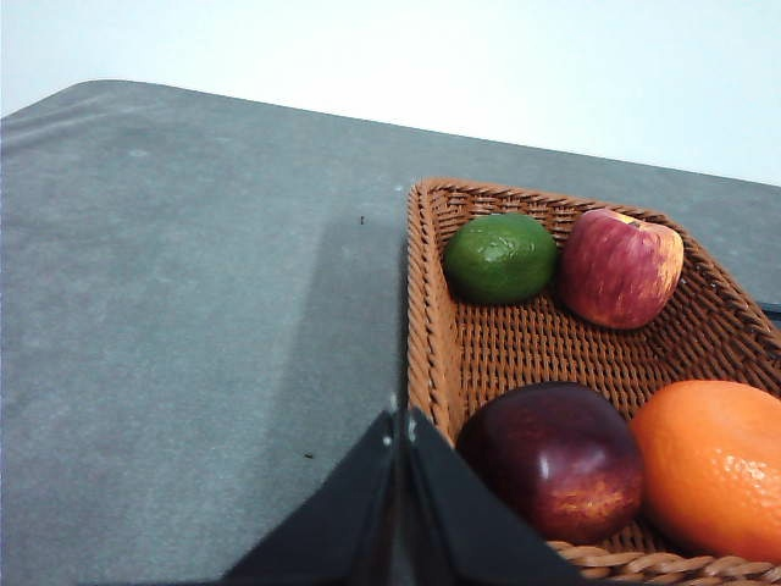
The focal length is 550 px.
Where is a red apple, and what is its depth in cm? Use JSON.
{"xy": [622, 261], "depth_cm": 32.6}
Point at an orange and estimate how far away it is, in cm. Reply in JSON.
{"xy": [705, 434], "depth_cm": 21.2}
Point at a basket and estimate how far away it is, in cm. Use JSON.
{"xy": [470, 353], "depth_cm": 32.0}
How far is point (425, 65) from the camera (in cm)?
66.6
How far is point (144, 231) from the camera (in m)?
0.399
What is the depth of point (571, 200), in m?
0.404
